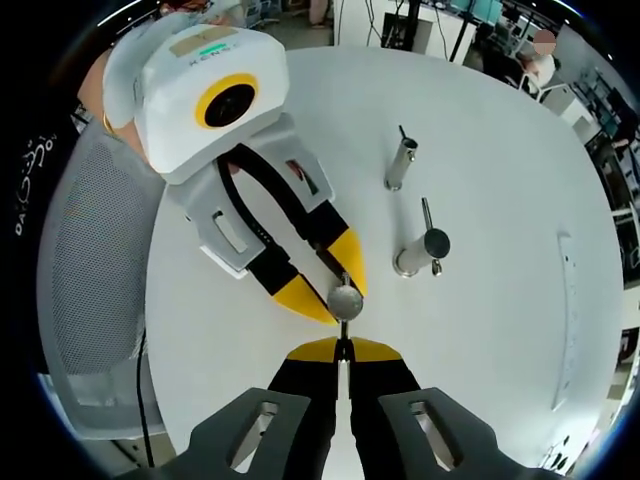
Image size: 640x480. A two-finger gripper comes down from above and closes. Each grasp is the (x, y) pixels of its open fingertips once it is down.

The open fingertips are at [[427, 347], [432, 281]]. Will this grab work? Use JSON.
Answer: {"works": false, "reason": "finger_hits_object"}

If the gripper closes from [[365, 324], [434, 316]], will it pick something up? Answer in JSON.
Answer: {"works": false, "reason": "misses"}

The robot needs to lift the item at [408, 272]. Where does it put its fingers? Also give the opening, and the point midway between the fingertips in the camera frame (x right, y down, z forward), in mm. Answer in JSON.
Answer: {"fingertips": [[394, 262], [445, 260]], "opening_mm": 41, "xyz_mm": [64, 12, 145]}

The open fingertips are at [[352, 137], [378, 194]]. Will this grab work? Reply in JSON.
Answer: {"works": false, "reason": "misses"}

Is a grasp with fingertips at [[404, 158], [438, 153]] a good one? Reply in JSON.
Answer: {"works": false, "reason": "finger_hits_object"}

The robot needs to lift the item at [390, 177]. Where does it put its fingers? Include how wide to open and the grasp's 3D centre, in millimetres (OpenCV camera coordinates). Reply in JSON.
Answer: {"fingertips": [[379, 146], [421, 176]], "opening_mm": 47, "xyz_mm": [59, -74, 171]}

